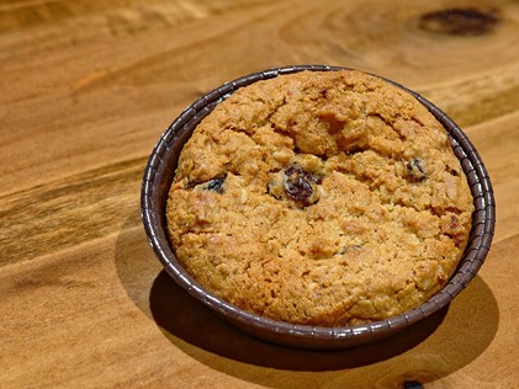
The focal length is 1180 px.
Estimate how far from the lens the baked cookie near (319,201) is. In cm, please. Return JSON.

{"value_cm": 38.5}

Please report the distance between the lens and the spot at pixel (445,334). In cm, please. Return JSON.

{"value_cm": 39.2}

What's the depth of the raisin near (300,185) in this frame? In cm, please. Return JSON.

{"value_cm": 38.6}

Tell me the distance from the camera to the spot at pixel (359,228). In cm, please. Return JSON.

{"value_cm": 37.9}

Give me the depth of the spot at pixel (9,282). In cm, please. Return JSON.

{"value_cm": 39.5}

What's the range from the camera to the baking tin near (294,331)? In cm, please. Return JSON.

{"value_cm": 35.3}

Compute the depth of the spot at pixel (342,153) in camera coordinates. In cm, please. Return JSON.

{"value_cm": 39.5}

